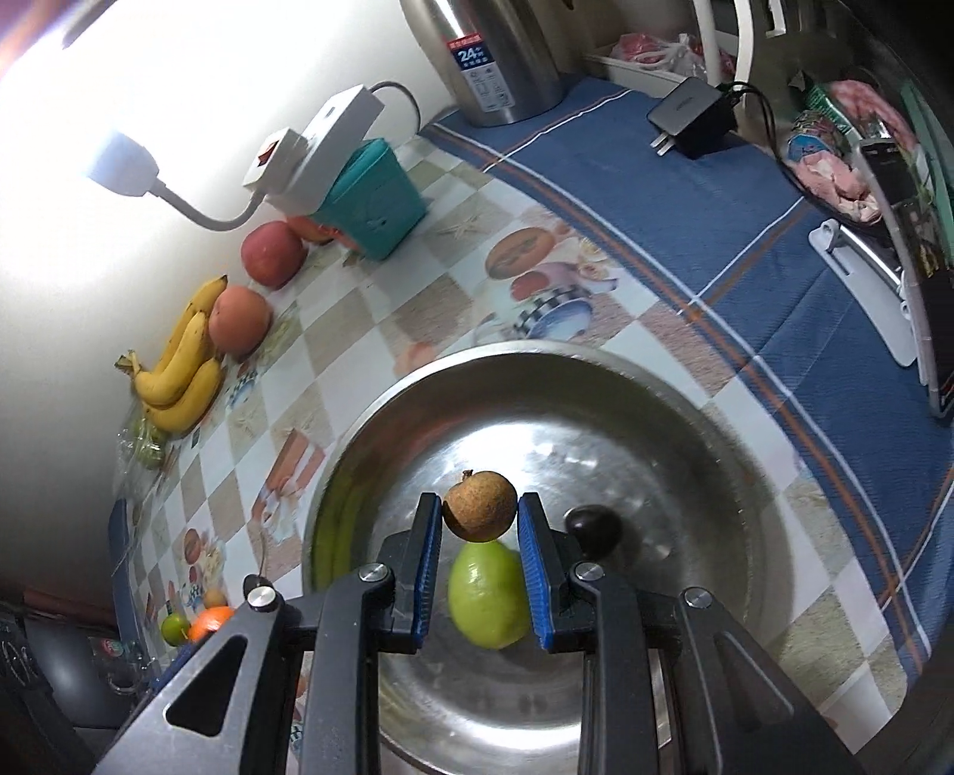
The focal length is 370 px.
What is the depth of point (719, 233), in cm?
18.0
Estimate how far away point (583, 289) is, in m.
0.21
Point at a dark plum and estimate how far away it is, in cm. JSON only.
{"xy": [592, 527], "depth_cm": 14.7}
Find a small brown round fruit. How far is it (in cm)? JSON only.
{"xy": [478, 507], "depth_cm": 11.5}
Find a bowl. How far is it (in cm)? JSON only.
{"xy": [685, 452], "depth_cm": 14.1}
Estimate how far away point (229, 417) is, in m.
0.32
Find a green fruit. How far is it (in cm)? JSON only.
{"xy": [489, 596], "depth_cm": 14.1}
